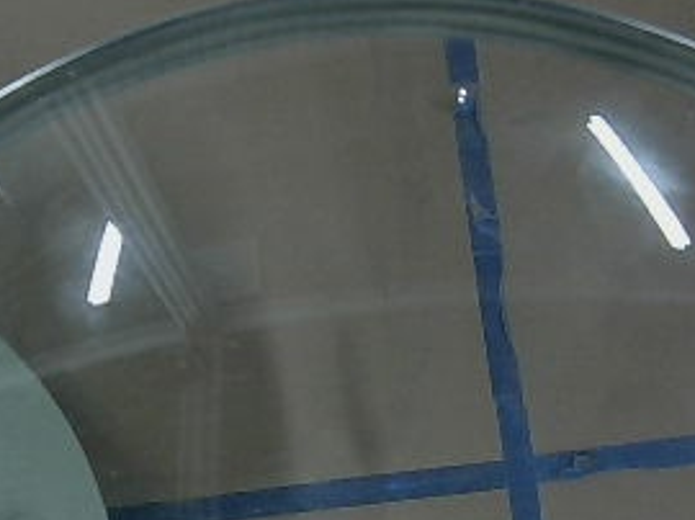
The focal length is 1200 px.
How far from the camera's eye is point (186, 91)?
415 mm

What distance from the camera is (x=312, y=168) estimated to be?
414mm

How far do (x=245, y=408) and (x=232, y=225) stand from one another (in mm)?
64

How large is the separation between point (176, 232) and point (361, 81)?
82 millimetres

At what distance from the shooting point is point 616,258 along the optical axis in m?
0.409

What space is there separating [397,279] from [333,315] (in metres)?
0.025

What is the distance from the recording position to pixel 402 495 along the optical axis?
1.360 feet

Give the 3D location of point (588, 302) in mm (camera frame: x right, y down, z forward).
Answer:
(81, 15, 410)

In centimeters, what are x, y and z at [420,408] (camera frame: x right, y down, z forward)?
(2.5, 5.1, 41.4)

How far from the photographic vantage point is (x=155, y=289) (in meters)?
0.415

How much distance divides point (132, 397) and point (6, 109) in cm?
22.3

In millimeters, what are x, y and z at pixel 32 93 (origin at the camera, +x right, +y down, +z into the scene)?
(-55, -29, 208)

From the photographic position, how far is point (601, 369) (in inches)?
16.15

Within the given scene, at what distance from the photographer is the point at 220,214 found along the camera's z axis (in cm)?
41.5

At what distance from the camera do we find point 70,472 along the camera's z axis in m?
0.366

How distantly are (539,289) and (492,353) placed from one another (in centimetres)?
2.7

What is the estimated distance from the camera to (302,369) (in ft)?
1.362

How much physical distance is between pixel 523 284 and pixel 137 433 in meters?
0.144
